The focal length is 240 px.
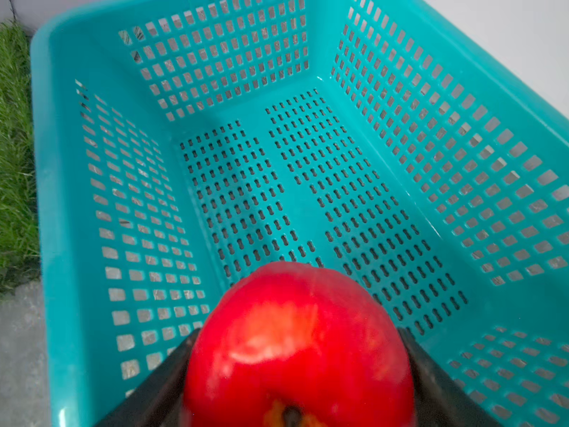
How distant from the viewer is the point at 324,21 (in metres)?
0.236

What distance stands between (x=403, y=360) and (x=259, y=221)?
0.558 ft

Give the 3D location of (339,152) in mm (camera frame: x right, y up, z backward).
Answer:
(59, 60, -248)

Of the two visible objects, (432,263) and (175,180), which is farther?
(175,180)

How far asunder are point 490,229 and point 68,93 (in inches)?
11.83

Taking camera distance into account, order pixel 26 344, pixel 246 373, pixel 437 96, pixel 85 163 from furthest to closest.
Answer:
pixel 26 344, pixel 437 96, pixel 85 163, pixel 246 373

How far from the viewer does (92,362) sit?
9.7 cm

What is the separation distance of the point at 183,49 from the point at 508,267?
311 millimetres

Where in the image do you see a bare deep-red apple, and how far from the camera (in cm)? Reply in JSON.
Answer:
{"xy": [300, 348], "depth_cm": 6.1}

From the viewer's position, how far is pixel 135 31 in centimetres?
19.2

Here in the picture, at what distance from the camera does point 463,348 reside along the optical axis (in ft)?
0.583

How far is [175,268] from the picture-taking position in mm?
168

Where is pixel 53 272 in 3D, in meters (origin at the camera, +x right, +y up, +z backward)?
(-0.096, -0.023, -0.105)

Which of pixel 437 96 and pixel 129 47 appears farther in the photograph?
pixel 129 47

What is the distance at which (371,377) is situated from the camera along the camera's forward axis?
0.061 metres

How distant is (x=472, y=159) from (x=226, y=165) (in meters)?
0.212

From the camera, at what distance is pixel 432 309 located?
192 mm

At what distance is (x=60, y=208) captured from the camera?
0.381 feet
